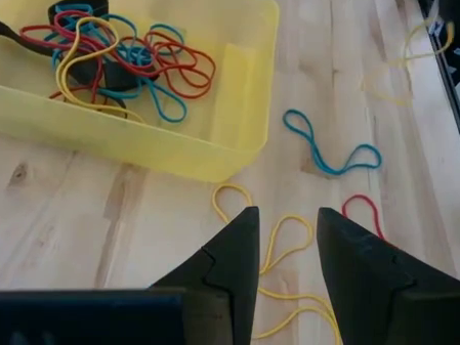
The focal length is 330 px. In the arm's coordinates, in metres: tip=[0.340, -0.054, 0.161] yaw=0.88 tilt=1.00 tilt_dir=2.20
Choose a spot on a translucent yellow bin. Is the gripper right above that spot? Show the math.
Translucent yellow bin: at (201, 148)
Going straight down, the gripper lands at: (197, 310)
Offset right in the image ≈ -0.019 m
Offset up in the image ≈ 0.088 m
Image right, in the arm's axes = (cos(yaw), sin(yaw)) = (cos(0.88), sin(0.88)) = (0.637, 0.771)
Image up, in the arm's axes = (-sin(yaw), cos(yaw)) = (-0.771, 0.637)
Move = offset right * image right + offset up * image up = -0.019 * (0.637, 0.771) + 0.088 * (-0.771, 0.637) = (-0.080, 0.041) m
New position = tip + move = (0.340, -0.054) + (-0.080, 0.041) = (0.260, -0.013) m
Length of the move = sqrt((-0.080)^2 + 0.041^2) = 0.090 m
Lined up (within 0.02 m)? 0.090 >= 0.02, so no
